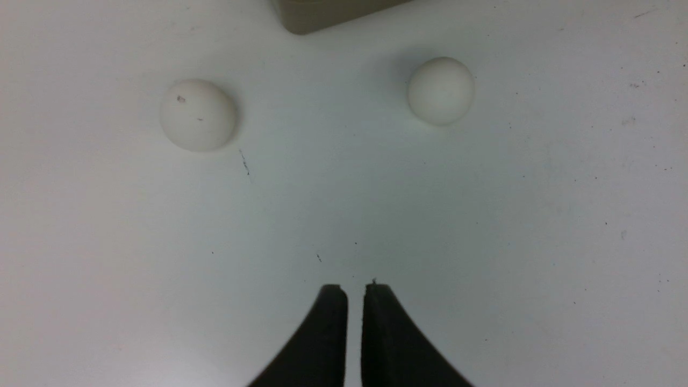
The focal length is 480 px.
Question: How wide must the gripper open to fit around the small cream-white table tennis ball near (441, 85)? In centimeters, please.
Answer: 4.0 cm.

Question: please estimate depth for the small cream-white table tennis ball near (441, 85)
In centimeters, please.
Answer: 28.4 cm.

